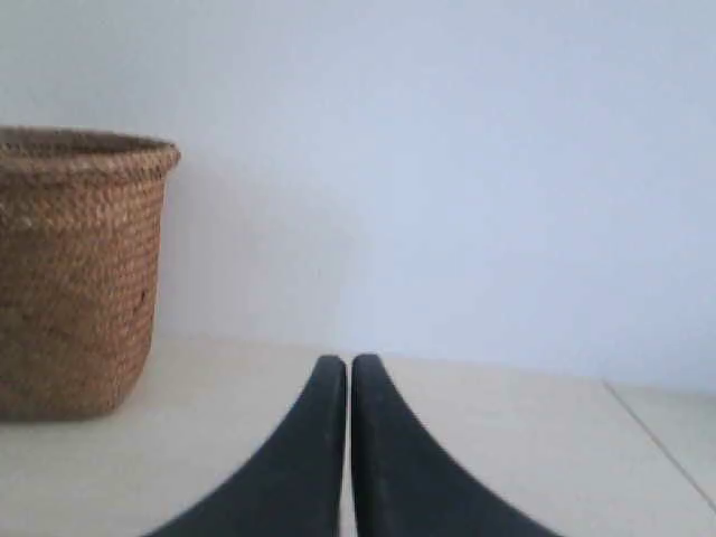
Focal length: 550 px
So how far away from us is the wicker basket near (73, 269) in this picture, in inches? Looks like 18.2 inches.
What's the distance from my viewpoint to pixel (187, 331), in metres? 0.700 metres from the camera.
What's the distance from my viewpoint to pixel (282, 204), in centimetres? Its depth is about 65.1 centimetres.
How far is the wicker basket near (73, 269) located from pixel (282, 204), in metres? The distance is about 0.249 metres.
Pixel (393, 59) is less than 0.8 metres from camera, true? Yes
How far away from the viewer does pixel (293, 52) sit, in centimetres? That's 60.2 centimetres.
